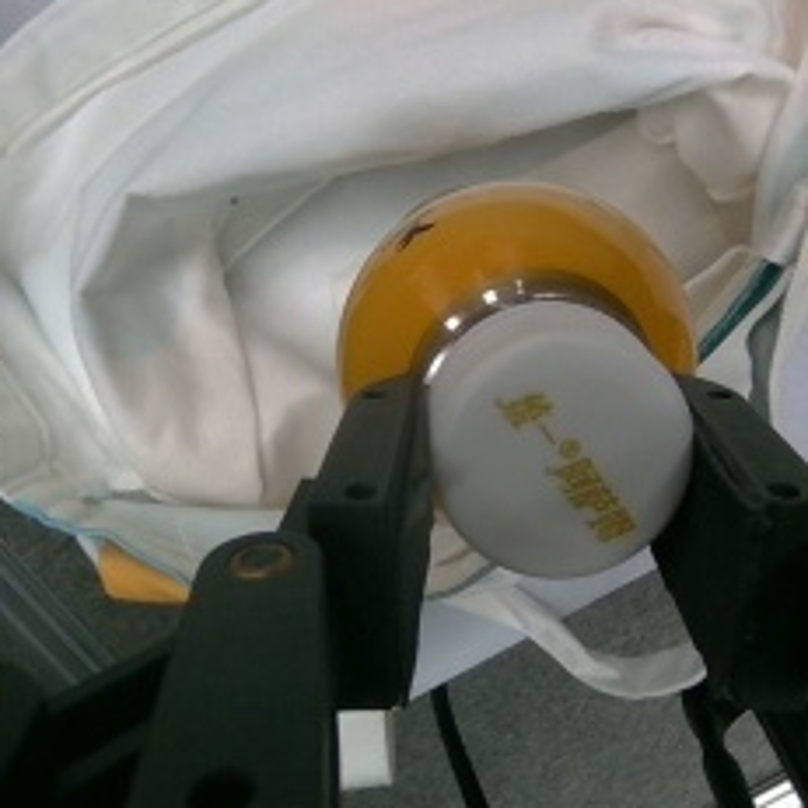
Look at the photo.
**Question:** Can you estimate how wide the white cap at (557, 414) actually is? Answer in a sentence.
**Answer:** The breadth of the white cap at (557, 414) is about 0.031 meters.

